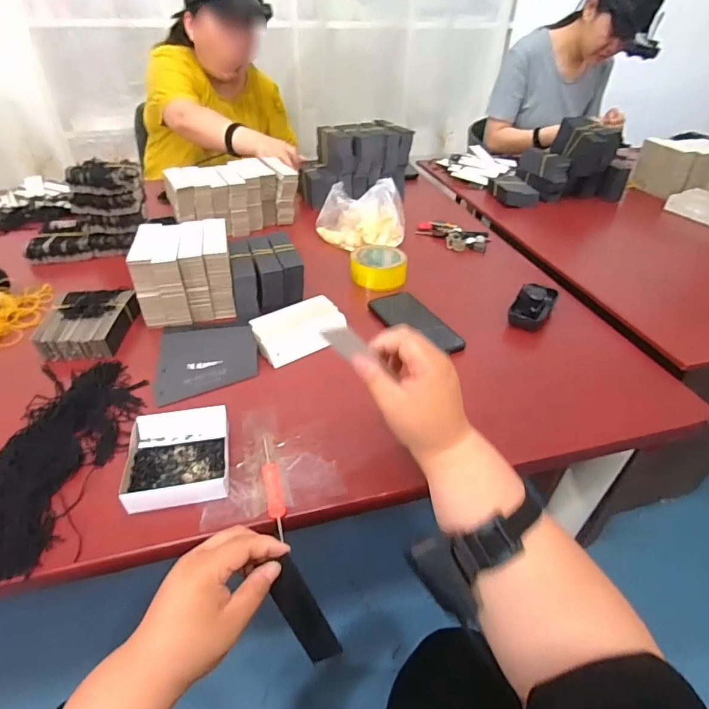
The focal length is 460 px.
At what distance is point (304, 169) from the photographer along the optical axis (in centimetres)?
106.9

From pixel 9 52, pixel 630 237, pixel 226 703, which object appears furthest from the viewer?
pixel 9 52

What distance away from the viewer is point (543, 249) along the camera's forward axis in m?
1.254

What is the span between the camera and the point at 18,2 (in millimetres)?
1426

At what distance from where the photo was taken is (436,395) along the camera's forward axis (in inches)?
15.02

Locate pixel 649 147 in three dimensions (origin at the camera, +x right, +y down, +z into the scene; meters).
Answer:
(0.734, -0.515, 1.143)

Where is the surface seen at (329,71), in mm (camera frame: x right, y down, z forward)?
(-93, -1072, 1746)

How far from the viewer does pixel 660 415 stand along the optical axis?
0.630 meters

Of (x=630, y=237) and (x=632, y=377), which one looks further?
(x=630, y=237)

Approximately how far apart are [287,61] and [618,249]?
132.6cm

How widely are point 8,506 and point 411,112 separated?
1970 millimetres

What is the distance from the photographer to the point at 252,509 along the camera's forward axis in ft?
1.446

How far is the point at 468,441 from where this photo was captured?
0.404 metres

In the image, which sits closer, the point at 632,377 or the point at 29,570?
the point at 29,570

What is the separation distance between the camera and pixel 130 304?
0.679 m

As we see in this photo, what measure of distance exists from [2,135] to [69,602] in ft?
4.990

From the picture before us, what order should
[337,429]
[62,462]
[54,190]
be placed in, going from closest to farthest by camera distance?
[62,462]
[337,429]
[54,190]

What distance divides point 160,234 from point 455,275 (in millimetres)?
559

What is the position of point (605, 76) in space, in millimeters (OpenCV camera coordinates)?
(831, -919, 1525)

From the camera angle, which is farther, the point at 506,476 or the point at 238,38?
the point at 238,38

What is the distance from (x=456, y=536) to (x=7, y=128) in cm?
195.4

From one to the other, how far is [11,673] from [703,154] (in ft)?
6.913

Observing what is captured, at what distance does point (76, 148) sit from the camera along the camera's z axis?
5.396 ft
